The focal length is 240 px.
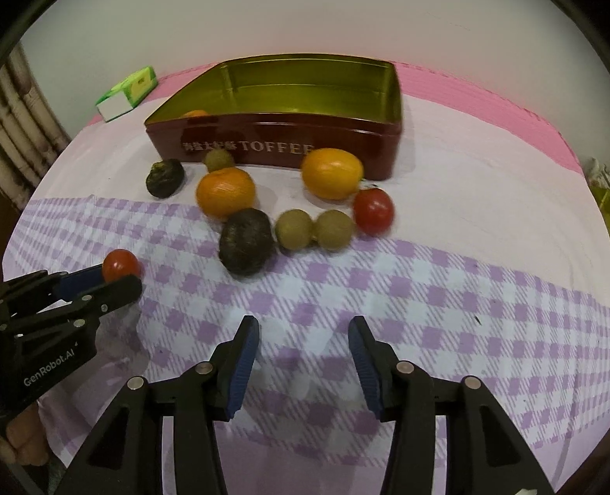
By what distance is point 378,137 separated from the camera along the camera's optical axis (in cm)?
14.1

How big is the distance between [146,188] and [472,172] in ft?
1.03

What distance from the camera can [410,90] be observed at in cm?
26.6

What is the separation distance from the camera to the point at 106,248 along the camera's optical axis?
16.4cm

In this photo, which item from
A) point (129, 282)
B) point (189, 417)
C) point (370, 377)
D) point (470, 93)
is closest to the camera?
point (189, 417)

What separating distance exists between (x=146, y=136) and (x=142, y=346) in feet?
0.91

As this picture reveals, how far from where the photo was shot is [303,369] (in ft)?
0.37

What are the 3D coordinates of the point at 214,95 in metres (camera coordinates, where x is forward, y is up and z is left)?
(0.269, 0.214, 0.124)

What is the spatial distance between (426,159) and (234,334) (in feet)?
0.68

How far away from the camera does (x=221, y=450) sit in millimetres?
91

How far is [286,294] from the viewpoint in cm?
13.5

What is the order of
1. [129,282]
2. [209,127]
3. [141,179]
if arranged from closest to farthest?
[129,282]
[209,127]
[141,179]

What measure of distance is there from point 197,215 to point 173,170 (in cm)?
5.0

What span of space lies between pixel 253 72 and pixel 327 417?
0.38 meters

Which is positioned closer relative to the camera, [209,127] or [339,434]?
[339,434]

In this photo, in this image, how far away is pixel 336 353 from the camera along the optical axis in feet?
0.38

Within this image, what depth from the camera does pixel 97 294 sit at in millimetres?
98

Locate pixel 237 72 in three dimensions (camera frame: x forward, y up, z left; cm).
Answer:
(26.5, 25.1, 9.4)

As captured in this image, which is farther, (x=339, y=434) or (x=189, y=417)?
(x=339, y=434)

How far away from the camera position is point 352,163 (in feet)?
0.47

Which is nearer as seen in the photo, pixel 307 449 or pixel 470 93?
pixel 307 449

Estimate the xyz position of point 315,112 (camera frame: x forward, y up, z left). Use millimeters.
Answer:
(231, 147, -11)

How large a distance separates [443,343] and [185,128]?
9.64 inches
